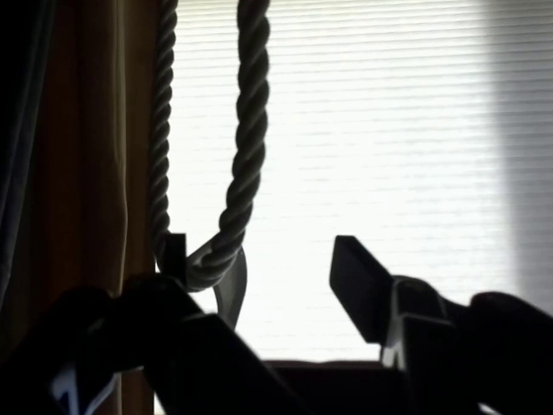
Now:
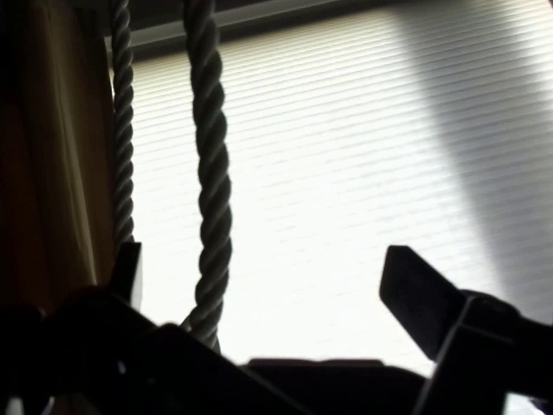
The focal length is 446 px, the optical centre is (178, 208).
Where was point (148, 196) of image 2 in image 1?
[187, 123]
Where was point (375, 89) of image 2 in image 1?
[441, 52]
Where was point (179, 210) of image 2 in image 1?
[214, 142]
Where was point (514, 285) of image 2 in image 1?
[530, 275]
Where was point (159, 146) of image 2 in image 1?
[206, 74]
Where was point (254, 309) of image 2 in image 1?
[270, 252]
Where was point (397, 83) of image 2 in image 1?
[466, 50]
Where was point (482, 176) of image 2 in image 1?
[528, 163]
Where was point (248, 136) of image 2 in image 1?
[298, 80]
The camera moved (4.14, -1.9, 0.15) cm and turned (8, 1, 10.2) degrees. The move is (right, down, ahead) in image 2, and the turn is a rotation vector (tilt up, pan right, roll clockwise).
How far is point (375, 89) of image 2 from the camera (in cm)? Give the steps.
Same point in image 1: (441, 52)
Lens distortion: small
Without the rotation = (441, 52) rotated by (-8, -1, -10.2) degrees = (395, 79)
Disparity in x = 395 - 375 = 20 px
Pixels from centre = 395 - 178 = 217 px
Depth = (focal length · move right - pixels from centre · move ahead) / disparity = (446 · 4.14 - 217 · 0.15) / 20 = (1846.44 - 32.55) / 20 = 1813.89 / 20 = 90.7 cm
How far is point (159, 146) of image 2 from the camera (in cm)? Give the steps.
Same point in image 1: (206, 74)
Lens distortion: small
Without the rotation = (206, 74) rotated by (-8, -1, -10.2) degrees = (179, 137)
Disparity in x = 179 - 159 = 20 px
Pixels from centre = 179 - 178 = 1 px
Depth = (focal length · move right - pixels from centre · move ahead) / disparity = (446 · 4.14 - 1 · 0.15) / 20 = (1846.44 - 0.15) / 20 = 1846.29 / 20 = 92.3 cm
